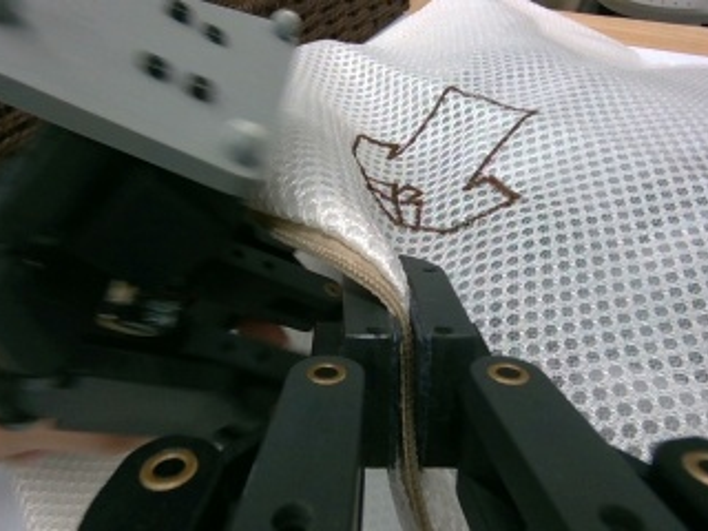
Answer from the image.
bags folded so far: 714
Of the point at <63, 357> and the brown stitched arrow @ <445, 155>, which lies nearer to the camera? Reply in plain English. The closer one is the point at <63, 357>.
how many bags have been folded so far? 714 bags
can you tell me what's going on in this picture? a dark gripper is pinching the beige edge of a white mesh fabric item that has a brown outline design on it.
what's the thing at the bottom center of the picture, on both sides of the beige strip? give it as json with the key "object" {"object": "black gripper jaws"}
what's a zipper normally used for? opening and closing fabric items
